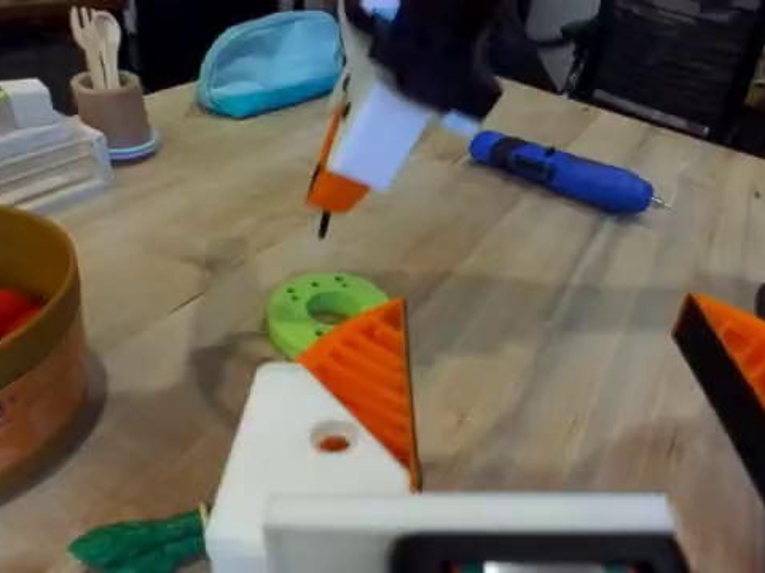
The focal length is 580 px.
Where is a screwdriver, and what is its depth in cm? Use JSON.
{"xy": [609, 188], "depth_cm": 60.4}
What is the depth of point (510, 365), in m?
0.415
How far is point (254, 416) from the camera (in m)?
0.137
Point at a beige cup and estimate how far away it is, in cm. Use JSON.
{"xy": [110, 109], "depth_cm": 52.5}
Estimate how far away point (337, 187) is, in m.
0.286
